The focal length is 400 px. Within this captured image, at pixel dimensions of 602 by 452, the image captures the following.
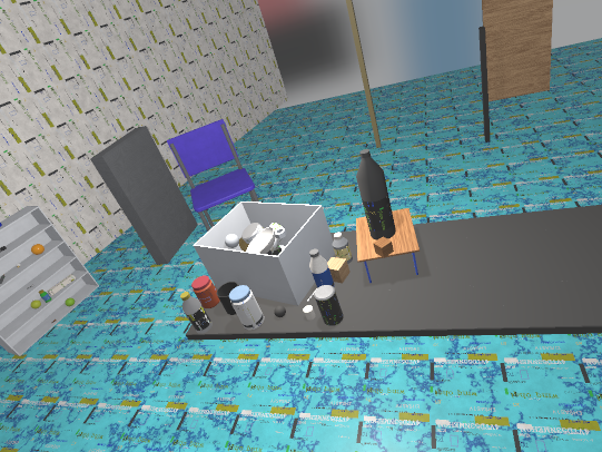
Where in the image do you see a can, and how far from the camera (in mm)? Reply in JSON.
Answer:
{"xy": [328, 305], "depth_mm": 1204}

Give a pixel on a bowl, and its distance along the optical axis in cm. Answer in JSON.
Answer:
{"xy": [263, 241], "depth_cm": 147.3}

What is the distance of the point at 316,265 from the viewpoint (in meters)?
1.316

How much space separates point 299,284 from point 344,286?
15.6 centimetres

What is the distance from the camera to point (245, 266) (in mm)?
1401

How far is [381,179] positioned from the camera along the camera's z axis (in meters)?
1.229

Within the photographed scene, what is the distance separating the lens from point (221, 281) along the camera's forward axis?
1.550 metres

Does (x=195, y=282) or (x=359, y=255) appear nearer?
(x=359, y=255)

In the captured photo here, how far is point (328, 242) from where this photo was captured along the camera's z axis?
1520 millimetres

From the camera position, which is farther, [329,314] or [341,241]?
[341,241]

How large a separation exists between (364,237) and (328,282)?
0.652 ft

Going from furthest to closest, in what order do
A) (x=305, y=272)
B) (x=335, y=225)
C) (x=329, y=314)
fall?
(x=335, y=225)
(x=305, y=272)
(x=329, y=314)

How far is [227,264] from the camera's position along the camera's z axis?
145.3 cm

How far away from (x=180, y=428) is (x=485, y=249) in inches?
60.79

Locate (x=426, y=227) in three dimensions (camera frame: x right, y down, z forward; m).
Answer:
(0.488, 0.008, 1.526)

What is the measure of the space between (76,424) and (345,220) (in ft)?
6.482

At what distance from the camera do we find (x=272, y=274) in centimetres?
134.5

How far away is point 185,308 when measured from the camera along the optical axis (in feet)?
4.456

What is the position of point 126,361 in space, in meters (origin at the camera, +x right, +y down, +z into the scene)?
(-1.009, 0.784, 2.346)

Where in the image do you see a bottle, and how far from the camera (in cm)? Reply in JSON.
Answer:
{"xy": [342, 247], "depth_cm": 144.8}
